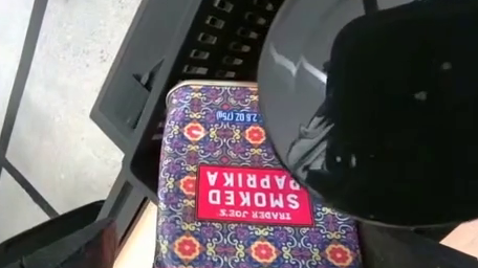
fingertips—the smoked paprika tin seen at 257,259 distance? About 1.7 cm
